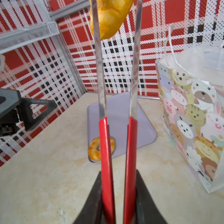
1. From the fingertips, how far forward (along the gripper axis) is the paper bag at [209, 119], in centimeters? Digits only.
12.9
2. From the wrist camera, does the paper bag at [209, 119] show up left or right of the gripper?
right
